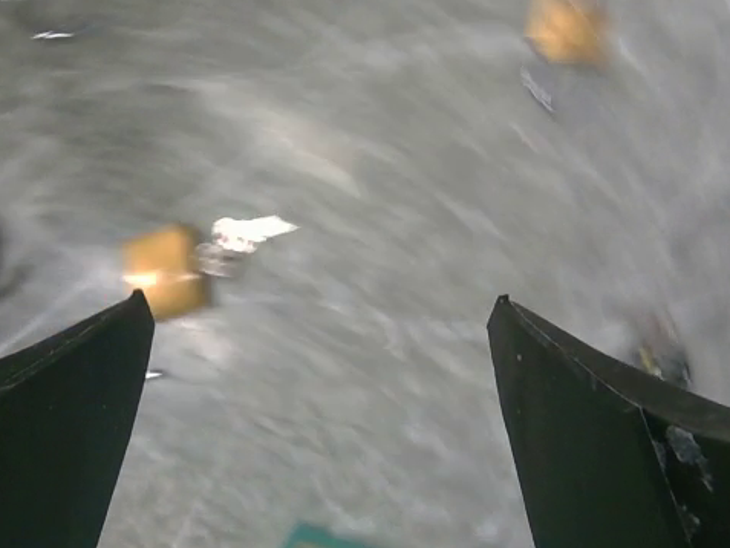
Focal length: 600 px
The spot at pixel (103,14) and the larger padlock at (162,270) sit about 19.0 centimeters from each other.
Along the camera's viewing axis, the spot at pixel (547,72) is 36.9 centimeters out.
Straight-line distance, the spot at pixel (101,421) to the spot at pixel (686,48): 38.0 centimeters.
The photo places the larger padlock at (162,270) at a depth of 38.6 centimeters.
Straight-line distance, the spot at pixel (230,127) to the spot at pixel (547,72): 20.6 centimeters.
